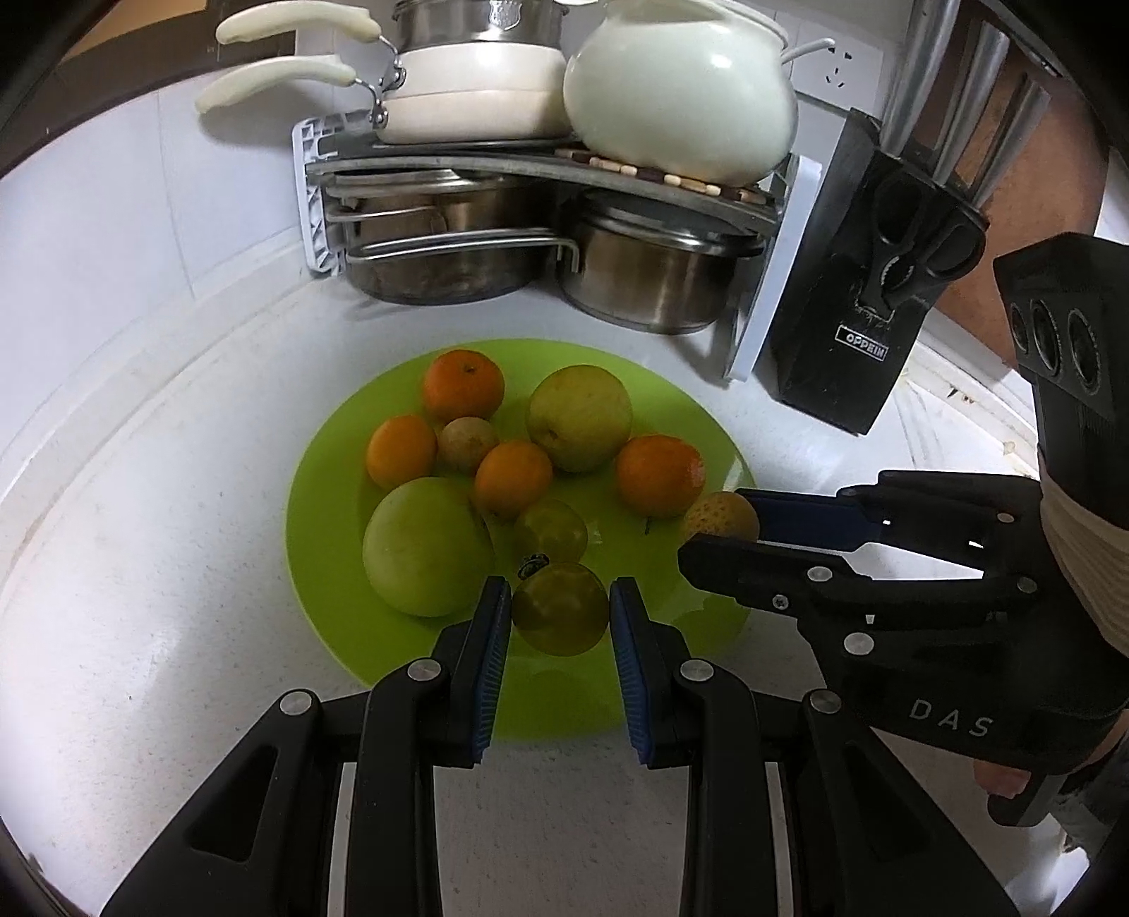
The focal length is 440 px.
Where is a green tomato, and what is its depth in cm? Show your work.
Position in the image: (562, 609)
Opposite edges: (523, 637), (602, 584)
Span in pixels = √((602 - 523)² + (637 - 584)²) = 95 px
Real span ≈ 2.7 cm
Depth = focal length · real span / span in pixels = 440 · 2.7 / 95 = 12.5 cm
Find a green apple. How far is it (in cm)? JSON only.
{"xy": [578, 415], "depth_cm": 18.6}
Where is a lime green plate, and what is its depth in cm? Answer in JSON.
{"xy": [550, 695], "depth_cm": 13.5}
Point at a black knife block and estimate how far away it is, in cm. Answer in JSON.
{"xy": [840, 355], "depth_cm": 24.3}
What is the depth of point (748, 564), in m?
0.114
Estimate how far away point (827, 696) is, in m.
0.064
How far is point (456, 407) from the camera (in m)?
0.203
